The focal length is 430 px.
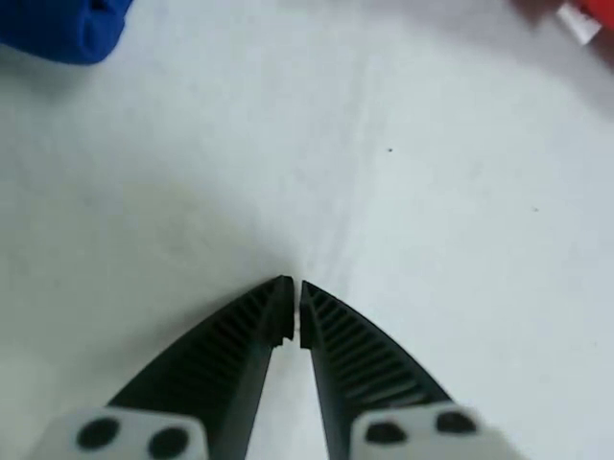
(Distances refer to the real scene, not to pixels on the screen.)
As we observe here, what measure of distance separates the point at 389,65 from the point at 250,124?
4.2 centimetres

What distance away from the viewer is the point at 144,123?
10.5cm

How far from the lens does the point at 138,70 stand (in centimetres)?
10.3

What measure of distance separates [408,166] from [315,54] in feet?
0.133

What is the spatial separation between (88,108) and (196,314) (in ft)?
0.187

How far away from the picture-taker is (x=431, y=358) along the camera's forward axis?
140 mm

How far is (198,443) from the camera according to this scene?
2.74 inches

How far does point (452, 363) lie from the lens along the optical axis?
0.142 m

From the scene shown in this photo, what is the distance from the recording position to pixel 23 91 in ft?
0.319

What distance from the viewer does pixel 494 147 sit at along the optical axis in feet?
0.438

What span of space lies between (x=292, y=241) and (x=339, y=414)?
5.1cm

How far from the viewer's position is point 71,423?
7.2 cm

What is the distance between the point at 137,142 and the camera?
10.5 cm

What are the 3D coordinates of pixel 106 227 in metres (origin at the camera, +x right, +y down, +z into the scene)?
(-0.051, -0.001, 0.106)

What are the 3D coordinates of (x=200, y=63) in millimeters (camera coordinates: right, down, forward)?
(-28, -41, 107)

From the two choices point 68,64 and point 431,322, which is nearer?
point 68,64

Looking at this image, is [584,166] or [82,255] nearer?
[82,255]

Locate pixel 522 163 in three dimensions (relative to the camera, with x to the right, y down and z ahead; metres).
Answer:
(0.065, -0.021, 0.137)

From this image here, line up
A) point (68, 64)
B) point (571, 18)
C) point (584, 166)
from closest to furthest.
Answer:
point (68, 64)
point (571, 18)
point (584, 166)

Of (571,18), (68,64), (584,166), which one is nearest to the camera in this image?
(68,64)

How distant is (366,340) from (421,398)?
0.79 inches

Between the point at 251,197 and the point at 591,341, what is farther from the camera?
the point at 591,341

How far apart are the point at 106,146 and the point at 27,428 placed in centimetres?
7.4
